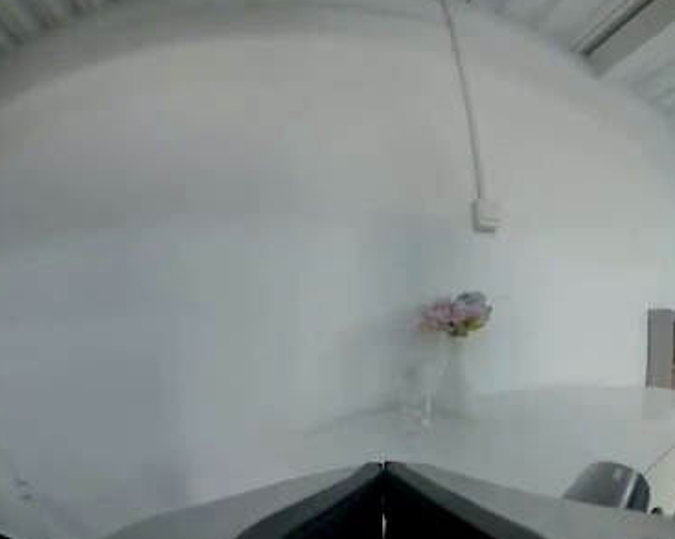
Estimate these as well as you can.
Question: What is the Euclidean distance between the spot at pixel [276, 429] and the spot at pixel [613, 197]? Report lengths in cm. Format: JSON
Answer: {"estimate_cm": 168}

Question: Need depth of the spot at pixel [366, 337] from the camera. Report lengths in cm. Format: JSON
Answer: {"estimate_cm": 74}

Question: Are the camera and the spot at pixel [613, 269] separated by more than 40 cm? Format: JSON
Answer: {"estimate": true}

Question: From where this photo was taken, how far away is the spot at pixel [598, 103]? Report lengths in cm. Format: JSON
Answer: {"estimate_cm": 108}

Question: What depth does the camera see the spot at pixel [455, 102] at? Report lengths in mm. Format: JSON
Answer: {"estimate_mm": 944}

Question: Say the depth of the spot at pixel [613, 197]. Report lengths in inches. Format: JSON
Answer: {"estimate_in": 37}

